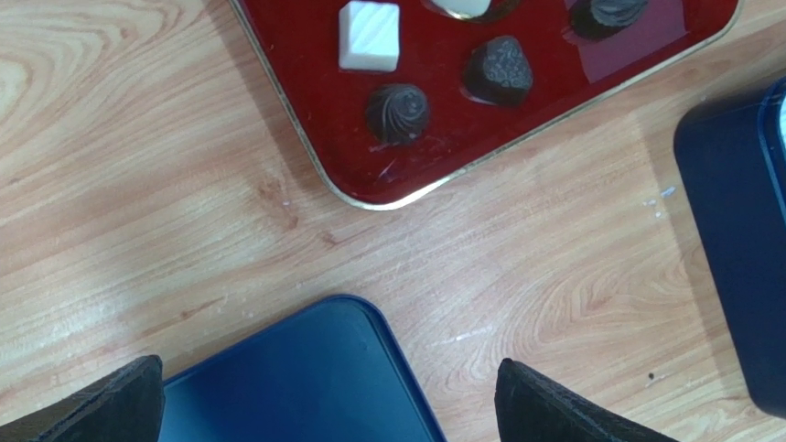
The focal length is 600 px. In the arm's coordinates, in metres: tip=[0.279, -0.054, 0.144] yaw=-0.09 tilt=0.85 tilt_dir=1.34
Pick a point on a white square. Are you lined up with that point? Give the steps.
White square: at (369, 36)
Spot straight below the gripper: (284, 330)
Offset right in the picture ≈ 0.035 m
Offset up in the picture ≈ 0.134 m
Picture right, in the arm's axes = (cos(yaw), sin(yaw)) = (cos(-0.09), sin(-0.09)) = (0.996, -0.090)
Picture up, in the arm's axes = (-sin(yaw), cos(yaw)) = (0.090, 0.996)
Move = offset right × picture right + offset up × picture up = 0.035 × (0.996, -0.090) + 0.134 × (0.090, 0.996) = (0.047, 0.130) m
Goal = tip + move = (0.279, -0.054) + (0.047, 0.130) = (0.326, 0.076) m
Distance to move = √(0.047² + 0.130²) = 0.138 m
Lined up (within 0.02 m)? 0.138 ≥ 0.02, so no
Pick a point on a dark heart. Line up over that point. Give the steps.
Dark heart: at (497, 70)
Spot straight below the gripper: (284, 330)
Offset right in the picture ≈ 0.097 m
Offset up in the picture ≈ 0.123 m
Picture right, in the arm's axes = (cos(yaw), sin(yaw)) = (cos(-0.09), sin(-0.09)) = (0.996, -0.090)
Picture up, in the arm's axes = (-sin(yaw), cos(yaw)) = (0.090, 0.996)
Move = offset right × picture right + offset up × picture up = 0.097 × (0.996, -0.090) + 0.123 × (0.090, 0.996) = (0.108, 0.114) m
Goal = tip + move = (0.279, -0.054) + (0.108, 0.114) = (0.387, 0.060) m
Distance to move = √(0.108² + 0.114²) = 0.157 m
Lined up already (within 0.02 m)? 0.157 ≥ 0.02, so no
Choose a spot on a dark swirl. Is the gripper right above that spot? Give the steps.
Dark swirl: at (399, 110)
Spot straight below the gripper: (284, 330)
Offset right in the picture ≈ 0.049 m
Offset up in the picture ≈ 0.101 m
Picture right, in the arm's axes = (cos(yaw), sin(yaw)) = (cos(-0.09), sin(-0.09)) = (0.996, -0.090)
Picture up, in the arm's axes = (-sin(yaw), cos(yaw)) = (0.090, 0.996)
Move = offset right × picture right + offset up × picture up = 0.049 × (0.996, -0.090) + 0.101 × (0.090, 0.996) = (0.058, 0.096) m
Goal = tip + move = (0.279, -0.054) + (0.058, 0.096) = (0.337, 0.042) m
Distance to move = √(0.058² + 0.096²) = 0.112 m
Lined up (within 0.02 m)? 0.112 ≥ 0.02, so no
